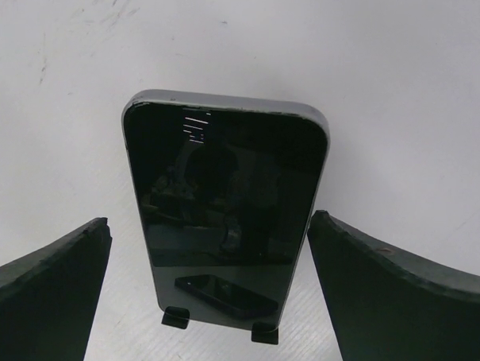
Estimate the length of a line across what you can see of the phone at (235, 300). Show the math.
Real span ≈ 5.2 cm
Edges: (180, 277), (268, 314)
Span in the image = √((268 - 180)² + (314 - 277)²) = 95 px
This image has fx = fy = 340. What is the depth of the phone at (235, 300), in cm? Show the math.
Depth = focal length × real span / span in the image = 340 × 5.2 / 95 = 18.6 cm
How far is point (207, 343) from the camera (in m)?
0.262
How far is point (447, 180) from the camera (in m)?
0.253
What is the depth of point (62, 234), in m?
0.286
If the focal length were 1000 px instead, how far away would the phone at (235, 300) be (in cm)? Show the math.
Depth = focal length × real span / span in the image = 1000 × 5.2 / 95 = 54.7 cm
